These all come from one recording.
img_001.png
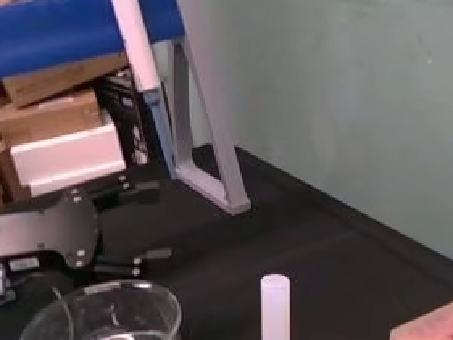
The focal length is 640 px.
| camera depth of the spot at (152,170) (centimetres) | 91.6 |
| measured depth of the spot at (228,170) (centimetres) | 74.1 |
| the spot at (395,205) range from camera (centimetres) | 110.6 |
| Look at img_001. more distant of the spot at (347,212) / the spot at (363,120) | spot at (363,120) |
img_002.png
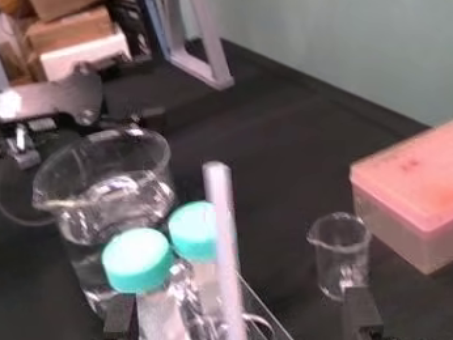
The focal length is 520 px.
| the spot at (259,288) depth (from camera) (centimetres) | 40.0 |
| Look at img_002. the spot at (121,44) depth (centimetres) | 180.8 |
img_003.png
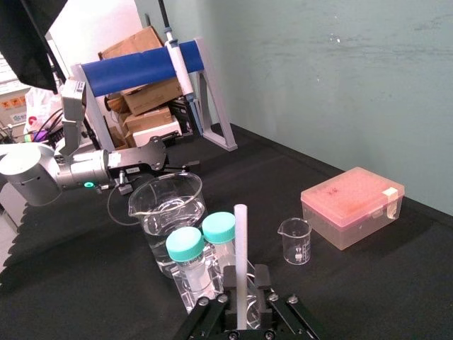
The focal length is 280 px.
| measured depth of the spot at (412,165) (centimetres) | 71.2 |
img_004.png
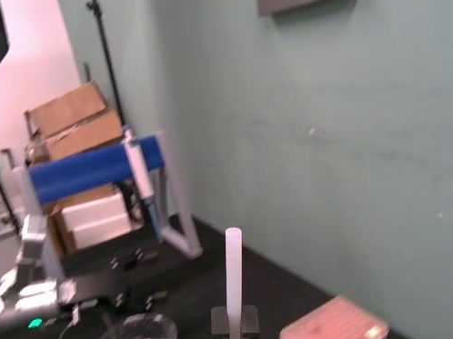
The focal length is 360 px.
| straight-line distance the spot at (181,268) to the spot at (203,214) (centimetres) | 82.5 |
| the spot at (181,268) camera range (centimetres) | 74.8 |
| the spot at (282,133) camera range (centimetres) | 101.6 |
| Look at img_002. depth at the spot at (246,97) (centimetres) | 68.5 |
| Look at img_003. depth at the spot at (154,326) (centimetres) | 32.0 |
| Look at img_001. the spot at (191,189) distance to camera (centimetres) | 83.4 |
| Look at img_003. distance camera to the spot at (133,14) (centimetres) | 237.7 |
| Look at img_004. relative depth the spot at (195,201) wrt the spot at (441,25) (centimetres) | 97.1 |
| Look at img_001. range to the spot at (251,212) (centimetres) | 74.8 |
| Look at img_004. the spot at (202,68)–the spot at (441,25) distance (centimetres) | 77.7 |
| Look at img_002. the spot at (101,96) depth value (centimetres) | 46.4 |
